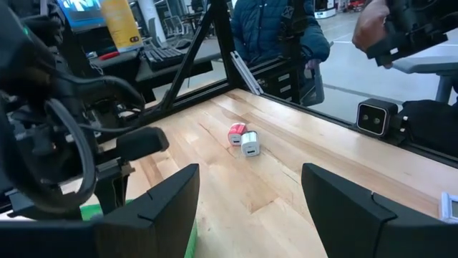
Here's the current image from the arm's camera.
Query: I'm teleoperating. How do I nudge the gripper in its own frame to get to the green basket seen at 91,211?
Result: 17.5 centimeters to the left, 12.5 centimeters down, 12.5 centimeters forward.
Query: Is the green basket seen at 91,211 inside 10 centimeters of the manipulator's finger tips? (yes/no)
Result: No.
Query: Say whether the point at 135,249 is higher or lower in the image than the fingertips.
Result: Lower.
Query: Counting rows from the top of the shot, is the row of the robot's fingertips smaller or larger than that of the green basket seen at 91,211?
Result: Smaller.
